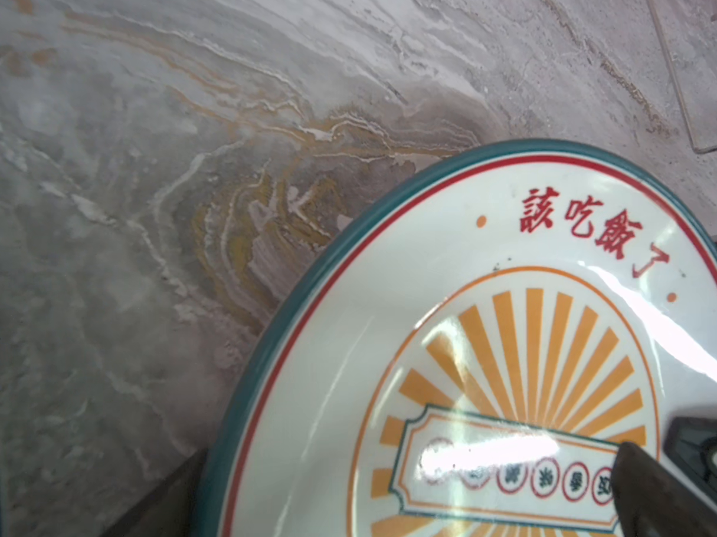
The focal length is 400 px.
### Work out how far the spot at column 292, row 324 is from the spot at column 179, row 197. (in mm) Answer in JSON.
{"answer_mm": 51}

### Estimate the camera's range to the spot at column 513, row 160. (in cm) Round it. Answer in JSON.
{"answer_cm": 11}

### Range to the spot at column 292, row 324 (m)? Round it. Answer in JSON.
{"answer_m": 0.09}

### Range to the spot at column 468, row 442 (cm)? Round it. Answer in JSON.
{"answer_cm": 13}

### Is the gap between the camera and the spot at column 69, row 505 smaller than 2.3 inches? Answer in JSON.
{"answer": false}

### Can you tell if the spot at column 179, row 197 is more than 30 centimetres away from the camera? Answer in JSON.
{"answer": false}

